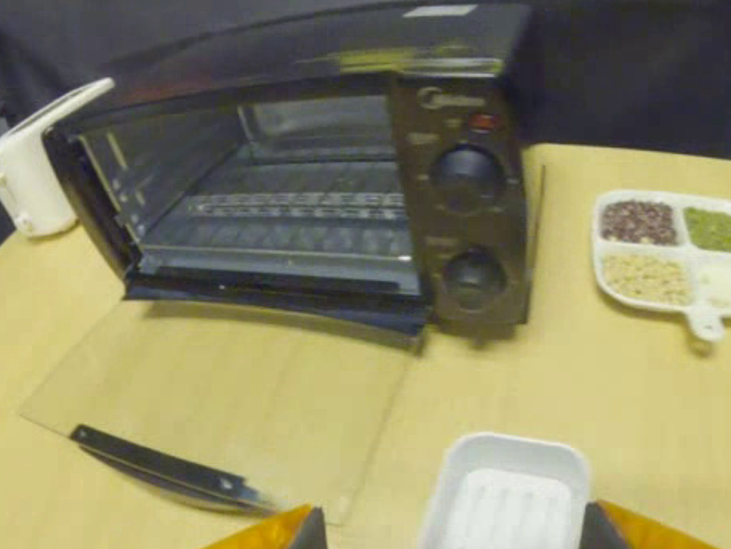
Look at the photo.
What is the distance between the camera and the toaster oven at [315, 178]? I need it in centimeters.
49.1 centimeters

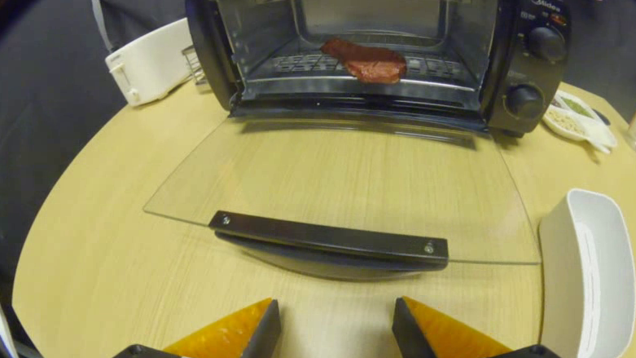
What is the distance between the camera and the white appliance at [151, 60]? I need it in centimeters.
36.3 centimeters

